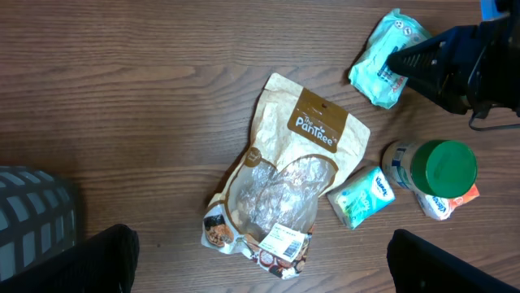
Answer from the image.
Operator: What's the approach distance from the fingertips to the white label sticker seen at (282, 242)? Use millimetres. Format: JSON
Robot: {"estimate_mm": 155}
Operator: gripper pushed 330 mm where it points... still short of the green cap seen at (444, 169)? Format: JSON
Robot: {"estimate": false}
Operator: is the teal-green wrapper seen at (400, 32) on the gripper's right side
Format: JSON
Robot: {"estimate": true}
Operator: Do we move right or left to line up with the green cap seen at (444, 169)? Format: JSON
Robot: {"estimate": "right"}
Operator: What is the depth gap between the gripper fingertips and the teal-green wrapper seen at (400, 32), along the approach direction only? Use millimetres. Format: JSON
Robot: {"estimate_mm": 297}
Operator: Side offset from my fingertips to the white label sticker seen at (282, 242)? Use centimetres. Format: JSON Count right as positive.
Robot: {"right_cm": 2.5}
